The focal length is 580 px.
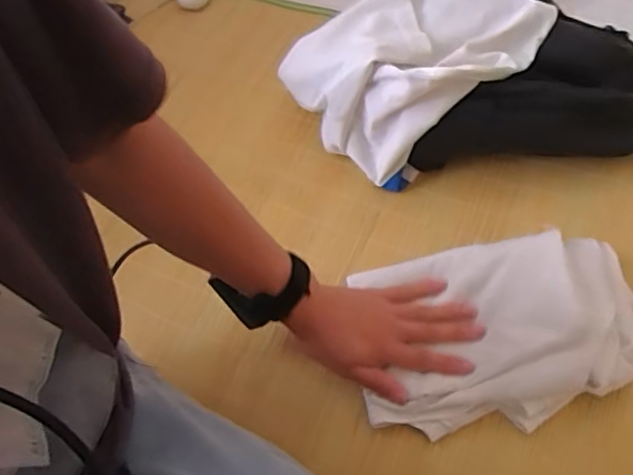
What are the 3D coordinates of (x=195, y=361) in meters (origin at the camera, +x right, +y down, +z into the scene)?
(-0.123, 0.127, 0.601)

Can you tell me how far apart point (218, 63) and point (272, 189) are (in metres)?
0.235

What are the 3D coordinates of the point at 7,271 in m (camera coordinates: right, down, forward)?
(-0.161, 0.018, 0.310)

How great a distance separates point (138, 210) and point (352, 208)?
29.3 cm

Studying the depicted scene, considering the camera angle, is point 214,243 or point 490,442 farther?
point 490,442

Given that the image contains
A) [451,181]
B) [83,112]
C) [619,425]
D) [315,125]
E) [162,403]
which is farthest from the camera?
[315,125]

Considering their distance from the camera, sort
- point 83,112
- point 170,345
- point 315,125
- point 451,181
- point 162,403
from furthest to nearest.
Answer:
point 315,125 → point 451,181 → point 170,345 → point 162,403 → point 83,112

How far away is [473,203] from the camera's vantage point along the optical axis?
0.660 meters

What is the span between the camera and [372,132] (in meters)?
0.656

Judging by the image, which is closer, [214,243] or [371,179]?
[214,243]

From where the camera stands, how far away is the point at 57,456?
35.6 cm

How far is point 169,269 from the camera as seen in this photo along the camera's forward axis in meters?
0.667

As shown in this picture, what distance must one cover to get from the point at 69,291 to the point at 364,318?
0.277 metres

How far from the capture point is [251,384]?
1.932ft

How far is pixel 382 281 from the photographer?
1.955 ft

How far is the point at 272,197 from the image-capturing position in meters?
0.701

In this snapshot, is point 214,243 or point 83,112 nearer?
point 83,112

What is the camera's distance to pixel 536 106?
608 millimetres

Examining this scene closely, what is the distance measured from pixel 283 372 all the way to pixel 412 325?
0.141 metres

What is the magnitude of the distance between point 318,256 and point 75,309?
1.023 ft

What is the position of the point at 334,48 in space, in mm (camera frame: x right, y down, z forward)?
(20, -213, 659)

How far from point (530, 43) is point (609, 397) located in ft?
1.239

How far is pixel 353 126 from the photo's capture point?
2.174 ft
